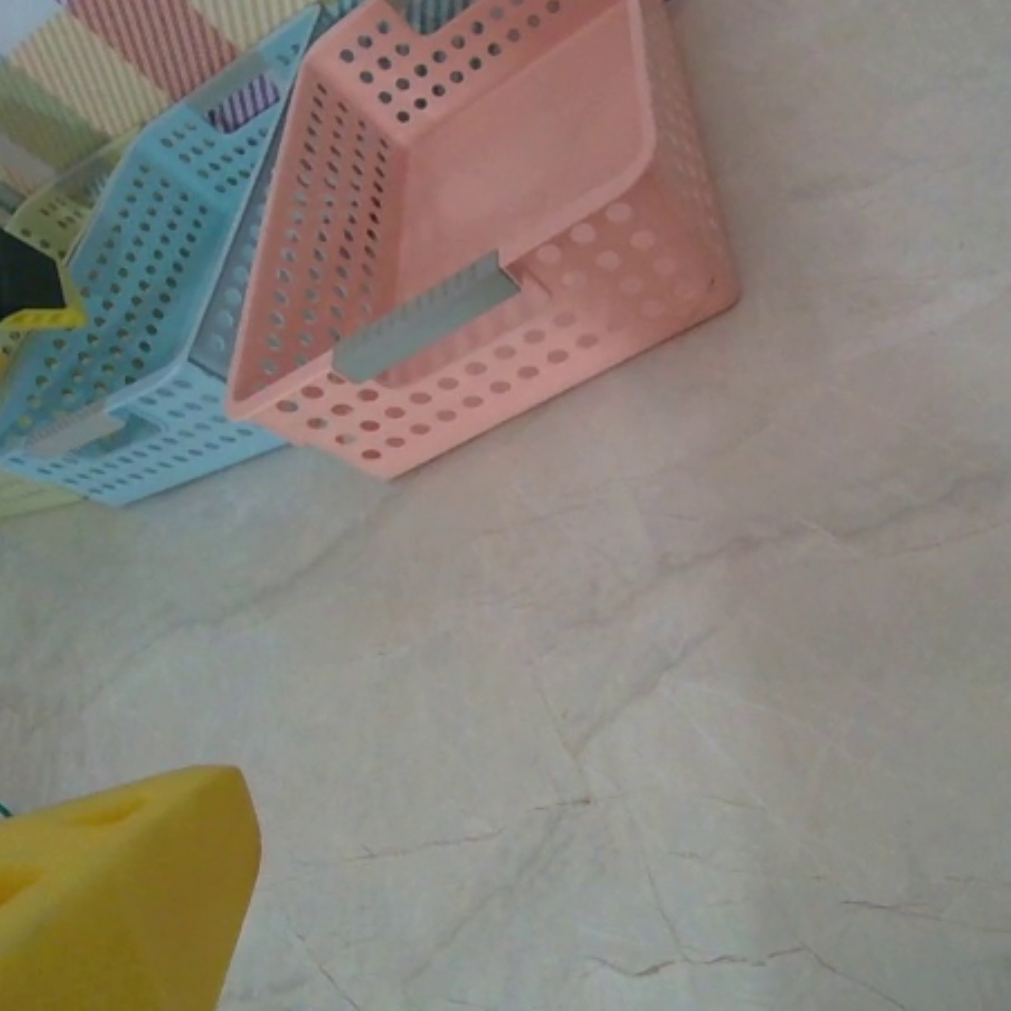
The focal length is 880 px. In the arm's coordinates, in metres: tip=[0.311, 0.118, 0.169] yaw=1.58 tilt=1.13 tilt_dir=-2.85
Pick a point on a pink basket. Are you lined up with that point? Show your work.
Pink basket: pixel (490, 206)
Going straight down, the gripper lands at: (990, 946)
Gap right in the picture ≈ -0.179 m
Gap up in the picture ≈ 0.366 m
Picture right, in the arm's axes = (cos(yaw), sin(yaw)) = (cos(1.58), sin(1.58)) = (-0.009, 1.000)
Picture up, in the arm's axes = (-sin(yaw), cos(yaw)) = (-1.000, -0.009)
Move = gap right × picture right + gap up × picture up = -0.179 × (-0.009, 1.000) + 0.366 × (-1.000, -0.009) = (-0.364, -0.182) m
Goal = tip + move = (0.311, 0.118) + (-0.364, -0.182) = (-0.053, -0.064) m
Length of the move = √((-0.364)² + (-0.182)²) = 0.407 m
Lined up (within 0.02 m)? 0.407 ≥ 0.02, so no
